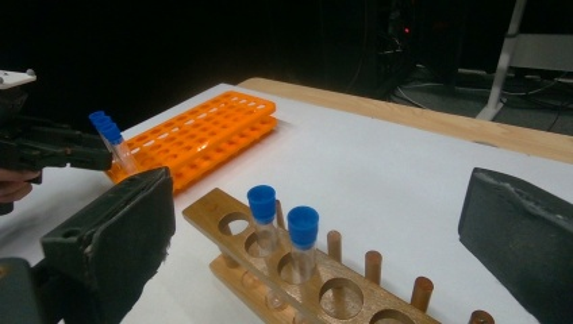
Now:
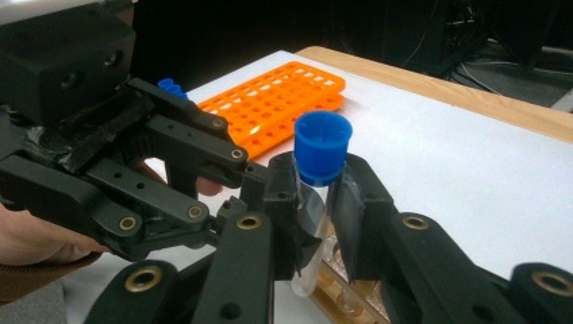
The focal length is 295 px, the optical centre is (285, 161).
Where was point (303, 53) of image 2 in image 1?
[244, 84]
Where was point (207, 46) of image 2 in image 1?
[154, 86]
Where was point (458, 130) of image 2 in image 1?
[376, 138]
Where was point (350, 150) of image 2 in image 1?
[283, 165]
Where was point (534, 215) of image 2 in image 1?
[435, 200]
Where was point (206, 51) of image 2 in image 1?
[153, 91]
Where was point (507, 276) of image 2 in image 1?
[414, 253]
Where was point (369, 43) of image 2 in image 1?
[313, 74]
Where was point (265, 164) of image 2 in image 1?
[203, 185]
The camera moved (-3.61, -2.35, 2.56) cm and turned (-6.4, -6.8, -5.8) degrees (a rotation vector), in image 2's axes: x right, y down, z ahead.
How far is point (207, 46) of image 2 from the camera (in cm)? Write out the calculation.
In image 1: (154, 86)
Lens distortion: small
Without the rotation = (154, 86) rotated by (6.4, 6.8, 5.8) degrees = (200, 43)
Parallax in x = 200 − 207 = -7 px, too small to triangulate
Depth by eye ≈ 111.4 cm
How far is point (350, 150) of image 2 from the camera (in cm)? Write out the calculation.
In image 1: (283, 165)
Lens distortion: small
Without the rotation = (283, 165) rotated by (6.4, 6.8, 5.8) degrees = (319, 133)
Parallax in x = 319 − 350 = -31 px
Pixels from centre = 319 − 285 = 34 px
Depth = (focal length × move right − pixels from centre × move ahead) / parallax = (295 × (-3.61) − 34 × 2.56) / (-31) = (-1064.95 − 87.04) / (-31) = -1151.99 / (-31) = 37.2 cm
